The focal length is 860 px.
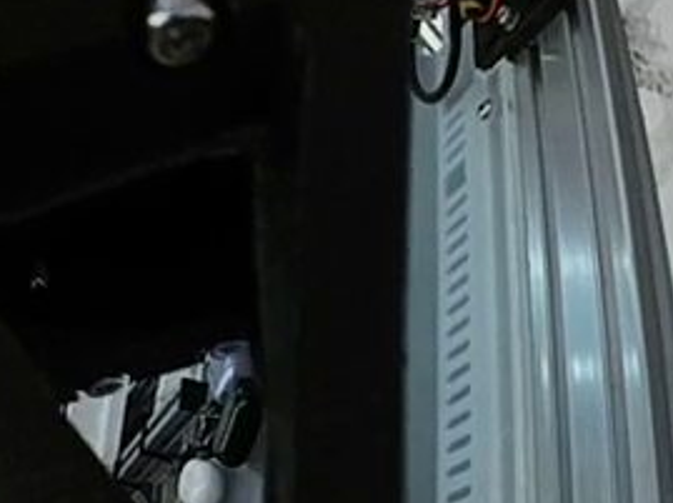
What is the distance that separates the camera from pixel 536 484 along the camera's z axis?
11.66 inches

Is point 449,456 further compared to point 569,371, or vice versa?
point 449,456

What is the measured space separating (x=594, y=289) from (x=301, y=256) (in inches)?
10.01

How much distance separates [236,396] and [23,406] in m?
0.541

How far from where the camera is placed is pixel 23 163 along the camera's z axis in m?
0.069

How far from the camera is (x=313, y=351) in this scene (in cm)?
6.6

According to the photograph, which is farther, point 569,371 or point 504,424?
point 504,424

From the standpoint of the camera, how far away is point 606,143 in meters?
0.318

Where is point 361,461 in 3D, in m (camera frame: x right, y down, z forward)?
(0.002, 0.016, 0.065)

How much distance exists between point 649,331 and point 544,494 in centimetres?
7.1

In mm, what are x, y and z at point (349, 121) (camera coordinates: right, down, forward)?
(1, -10, 69)

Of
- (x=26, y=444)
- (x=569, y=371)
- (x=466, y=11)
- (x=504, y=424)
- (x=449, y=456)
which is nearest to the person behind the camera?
(x=26, y=444)

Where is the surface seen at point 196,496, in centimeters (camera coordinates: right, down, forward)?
(-10.6, 18.2, 62.3)

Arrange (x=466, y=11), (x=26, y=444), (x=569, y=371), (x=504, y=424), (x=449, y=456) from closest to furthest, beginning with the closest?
1. (x=26, y=444)
2. (x=569, y=371)
3. (x=504, y=424)
4. (x=449, y=456)
5. (x=466, y=11)

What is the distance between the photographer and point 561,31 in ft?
1.225

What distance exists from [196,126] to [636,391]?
0.228 metres

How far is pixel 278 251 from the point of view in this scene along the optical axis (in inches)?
2.76

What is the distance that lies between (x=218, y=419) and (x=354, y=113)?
57.6 centimetres

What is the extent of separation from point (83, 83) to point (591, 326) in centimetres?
25.7

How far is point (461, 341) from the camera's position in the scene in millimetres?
377

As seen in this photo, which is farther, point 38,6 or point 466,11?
point 466,11

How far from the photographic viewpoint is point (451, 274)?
1.317 feet

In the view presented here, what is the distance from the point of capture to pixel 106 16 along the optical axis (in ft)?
0.215
